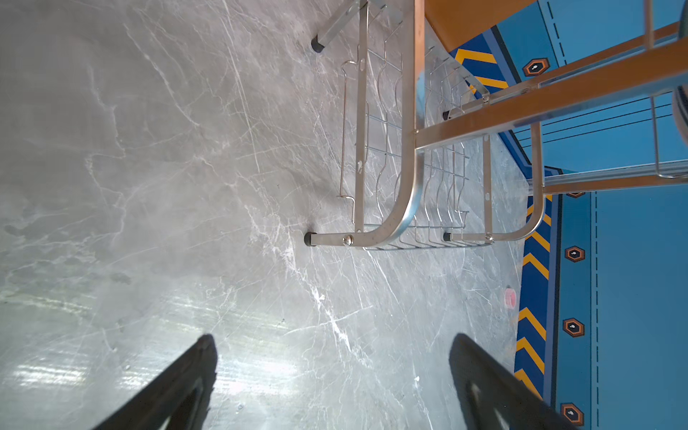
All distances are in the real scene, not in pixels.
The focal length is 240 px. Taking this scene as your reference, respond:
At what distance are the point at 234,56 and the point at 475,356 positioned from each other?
0.961 feet

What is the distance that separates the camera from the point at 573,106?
0.105 m

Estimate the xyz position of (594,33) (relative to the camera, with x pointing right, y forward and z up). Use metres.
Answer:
(0.474, 0.439, 0.303)

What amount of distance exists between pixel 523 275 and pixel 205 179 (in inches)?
37.19

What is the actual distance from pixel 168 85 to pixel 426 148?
221mm

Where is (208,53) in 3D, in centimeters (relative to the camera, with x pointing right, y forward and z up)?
(-12.1, 22.9, 14.0)

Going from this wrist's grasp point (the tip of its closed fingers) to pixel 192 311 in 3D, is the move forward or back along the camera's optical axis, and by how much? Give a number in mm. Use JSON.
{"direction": "forward", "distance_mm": 119}

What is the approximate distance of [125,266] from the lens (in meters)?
0.188

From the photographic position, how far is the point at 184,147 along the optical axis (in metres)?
0.214

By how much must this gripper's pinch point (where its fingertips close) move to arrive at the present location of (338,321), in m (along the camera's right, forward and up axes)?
(0.005, 0.215, -0.082)

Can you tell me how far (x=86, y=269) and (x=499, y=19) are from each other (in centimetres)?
69.2

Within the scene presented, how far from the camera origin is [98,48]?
183 millimetres

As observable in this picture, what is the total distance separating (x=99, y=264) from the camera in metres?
0.179

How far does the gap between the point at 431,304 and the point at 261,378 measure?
0.312m

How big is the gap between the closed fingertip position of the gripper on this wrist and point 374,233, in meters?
0.108

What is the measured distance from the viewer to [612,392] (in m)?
0.573

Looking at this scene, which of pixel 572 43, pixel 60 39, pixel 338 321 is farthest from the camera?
pixel 572 43

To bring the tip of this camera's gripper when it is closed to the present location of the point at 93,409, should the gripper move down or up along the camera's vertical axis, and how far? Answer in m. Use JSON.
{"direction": "down", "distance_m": 0.084}

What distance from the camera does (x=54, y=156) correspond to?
0.550 feet

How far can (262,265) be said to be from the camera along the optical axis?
0.827 feet

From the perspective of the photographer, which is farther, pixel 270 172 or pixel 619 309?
pixel 619 309

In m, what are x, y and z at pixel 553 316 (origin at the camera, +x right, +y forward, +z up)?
(0.632, 0.695, -0.284)

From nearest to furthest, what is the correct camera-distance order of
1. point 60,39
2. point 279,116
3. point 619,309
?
1. point 60,39
2. point 279,116
3. point 619,309

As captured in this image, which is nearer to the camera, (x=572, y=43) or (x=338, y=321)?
(x=338, y=321)

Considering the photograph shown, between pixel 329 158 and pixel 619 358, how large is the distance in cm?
85.1

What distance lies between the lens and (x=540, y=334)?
69.9 cm

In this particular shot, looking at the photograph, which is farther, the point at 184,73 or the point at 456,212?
the point at 456,212
